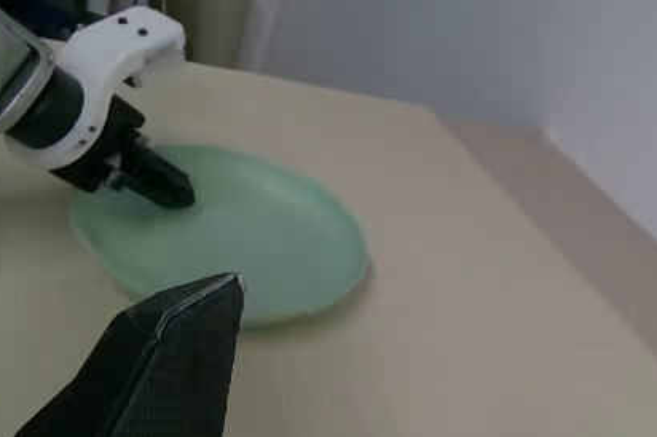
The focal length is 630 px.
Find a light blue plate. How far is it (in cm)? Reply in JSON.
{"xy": [262, 222], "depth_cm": 48.4}
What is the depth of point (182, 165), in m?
0.484
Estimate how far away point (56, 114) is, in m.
0.344
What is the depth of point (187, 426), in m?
0.077
